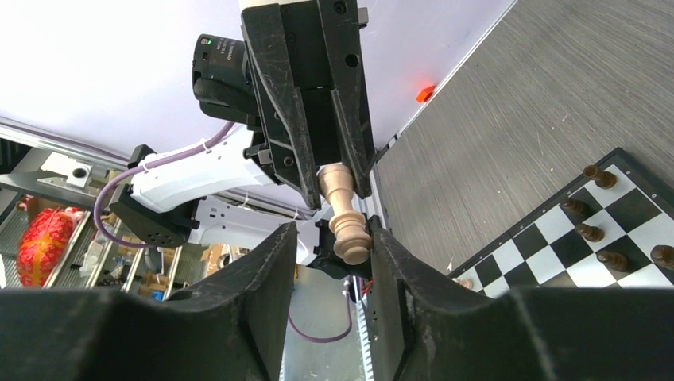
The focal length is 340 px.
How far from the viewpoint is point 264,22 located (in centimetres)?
19.1

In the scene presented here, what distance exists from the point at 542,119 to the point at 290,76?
0.39m

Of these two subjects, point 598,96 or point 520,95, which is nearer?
point 598,96

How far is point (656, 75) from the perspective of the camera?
1.128ft

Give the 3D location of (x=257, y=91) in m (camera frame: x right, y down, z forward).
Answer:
(-0.051, -0.063, 0.215)

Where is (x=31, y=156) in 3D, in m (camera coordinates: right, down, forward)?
(-2.041, -0.232, 2.257)

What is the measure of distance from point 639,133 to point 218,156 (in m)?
0.44

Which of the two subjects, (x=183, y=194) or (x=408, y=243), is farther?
(x=408, y=243)

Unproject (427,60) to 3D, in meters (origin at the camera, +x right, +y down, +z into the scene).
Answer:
(0.176, -0.262, 0.684)

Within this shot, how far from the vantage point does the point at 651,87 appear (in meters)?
0.34

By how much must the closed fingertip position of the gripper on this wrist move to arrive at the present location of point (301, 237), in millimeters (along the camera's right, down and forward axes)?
(-57, 58, 407)

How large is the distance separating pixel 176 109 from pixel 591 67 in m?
0.72

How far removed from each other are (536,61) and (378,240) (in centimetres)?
48.8

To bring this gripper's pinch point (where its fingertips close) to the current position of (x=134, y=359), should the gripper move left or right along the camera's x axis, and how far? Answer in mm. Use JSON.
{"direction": "left", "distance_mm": 19}

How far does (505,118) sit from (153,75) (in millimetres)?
637

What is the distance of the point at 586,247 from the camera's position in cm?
33.7

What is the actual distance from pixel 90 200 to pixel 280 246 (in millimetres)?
831

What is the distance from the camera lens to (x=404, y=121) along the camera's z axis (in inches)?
31.26

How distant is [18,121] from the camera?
71.8 cm

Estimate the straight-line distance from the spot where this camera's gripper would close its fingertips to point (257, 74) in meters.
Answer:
0.12

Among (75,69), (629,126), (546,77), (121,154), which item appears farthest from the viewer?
(121,154)

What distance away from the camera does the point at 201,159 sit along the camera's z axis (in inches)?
15.23

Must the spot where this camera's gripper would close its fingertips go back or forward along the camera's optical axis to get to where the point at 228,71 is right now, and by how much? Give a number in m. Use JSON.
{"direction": "forward", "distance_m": 0.127}

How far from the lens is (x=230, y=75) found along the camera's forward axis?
0.28 metres

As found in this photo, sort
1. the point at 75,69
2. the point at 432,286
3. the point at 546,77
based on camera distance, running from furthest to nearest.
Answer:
1. the point at 75,69
2. the point at 546,77
3. the point at 432,286

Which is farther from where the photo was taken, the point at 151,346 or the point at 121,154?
the point at 121,154

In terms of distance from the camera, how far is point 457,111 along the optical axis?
0.59 metres
